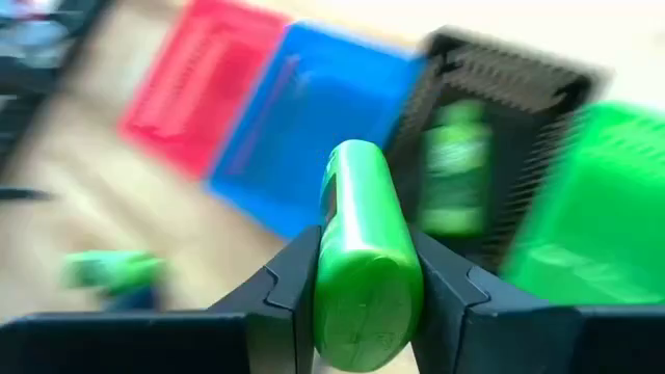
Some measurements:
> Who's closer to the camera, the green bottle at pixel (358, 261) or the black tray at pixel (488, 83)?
The green bottle.
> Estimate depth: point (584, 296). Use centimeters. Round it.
23 cm.
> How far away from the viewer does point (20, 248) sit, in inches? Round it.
15 in.
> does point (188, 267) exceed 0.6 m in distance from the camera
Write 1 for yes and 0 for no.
0
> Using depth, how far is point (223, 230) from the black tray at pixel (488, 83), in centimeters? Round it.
26 cm.
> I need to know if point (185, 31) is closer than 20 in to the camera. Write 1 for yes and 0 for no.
1
